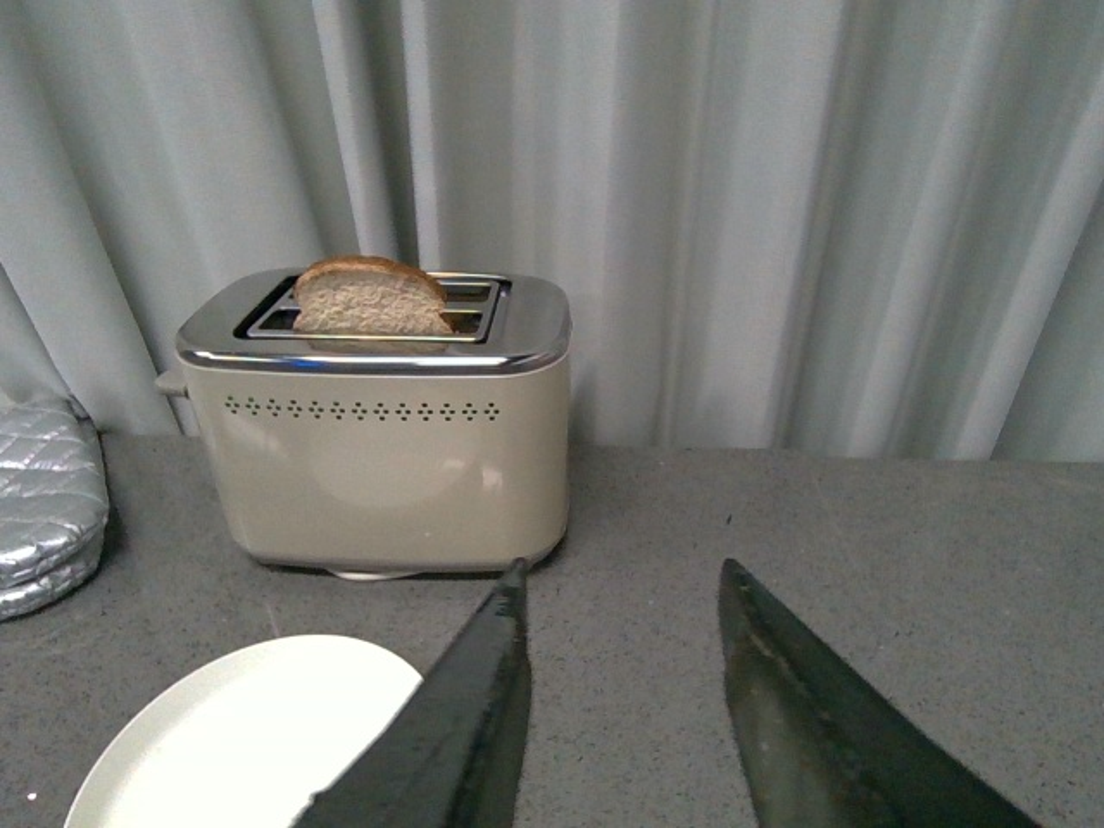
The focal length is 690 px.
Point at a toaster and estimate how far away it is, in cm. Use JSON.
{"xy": [383, 440], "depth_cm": 42.7}
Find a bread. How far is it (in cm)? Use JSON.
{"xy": [370, 299], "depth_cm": 41.7}
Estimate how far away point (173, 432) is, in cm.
67.3
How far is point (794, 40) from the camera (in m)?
0.477
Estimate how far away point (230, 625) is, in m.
0.462
